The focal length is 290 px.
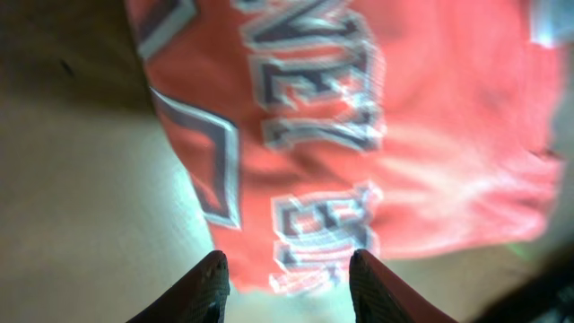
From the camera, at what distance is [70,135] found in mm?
124

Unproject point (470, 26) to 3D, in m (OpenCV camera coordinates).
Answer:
(0.097, -0.072, 0.154)

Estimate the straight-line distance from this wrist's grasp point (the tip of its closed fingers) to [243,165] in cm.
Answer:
4.8

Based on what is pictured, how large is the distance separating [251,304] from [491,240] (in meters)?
0.21

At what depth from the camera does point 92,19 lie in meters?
0.11

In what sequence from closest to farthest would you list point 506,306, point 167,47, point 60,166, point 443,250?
point 167,47, point 60,166, point 443,250, point 506,306

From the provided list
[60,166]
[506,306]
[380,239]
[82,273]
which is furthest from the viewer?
[506,306]

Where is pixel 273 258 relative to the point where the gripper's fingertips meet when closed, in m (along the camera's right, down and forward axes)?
(-0.007, 0.015, 0.052)

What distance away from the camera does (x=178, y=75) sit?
11.0 cm

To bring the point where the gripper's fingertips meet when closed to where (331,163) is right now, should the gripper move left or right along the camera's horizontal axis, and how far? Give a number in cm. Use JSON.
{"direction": "right", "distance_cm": 2.2}

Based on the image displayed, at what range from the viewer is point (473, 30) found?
0.513ft

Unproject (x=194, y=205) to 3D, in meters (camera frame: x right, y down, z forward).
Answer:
(-0.051, 0.023, 0.155)

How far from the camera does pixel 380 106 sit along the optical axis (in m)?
0.15

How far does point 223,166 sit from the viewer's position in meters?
0.12

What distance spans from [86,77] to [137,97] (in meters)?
0.02

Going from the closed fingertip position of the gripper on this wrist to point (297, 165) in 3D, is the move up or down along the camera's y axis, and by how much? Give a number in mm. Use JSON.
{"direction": "up", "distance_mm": 32}

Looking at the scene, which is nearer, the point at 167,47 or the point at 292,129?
the point at 167,47

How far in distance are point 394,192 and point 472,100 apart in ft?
0.24

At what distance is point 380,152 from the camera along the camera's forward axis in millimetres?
159

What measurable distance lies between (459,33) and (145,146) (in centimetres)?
16.9

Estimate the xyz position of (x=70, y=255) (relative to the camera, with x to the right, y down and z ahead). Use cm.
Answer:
(-11.0, 4.7, 14.4)

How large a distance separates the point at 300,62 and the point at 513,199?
22.5 centimetres

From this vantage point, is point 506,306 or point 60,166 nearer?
point 60,166

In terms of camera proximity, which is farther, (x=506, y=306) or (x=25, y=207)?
(x=506, y=306)

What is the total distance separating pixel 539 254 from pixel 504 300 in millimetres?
61

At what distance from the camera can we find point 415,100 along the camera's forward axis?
0.16m

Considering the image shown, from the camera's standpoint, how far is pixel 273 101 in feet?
0.39
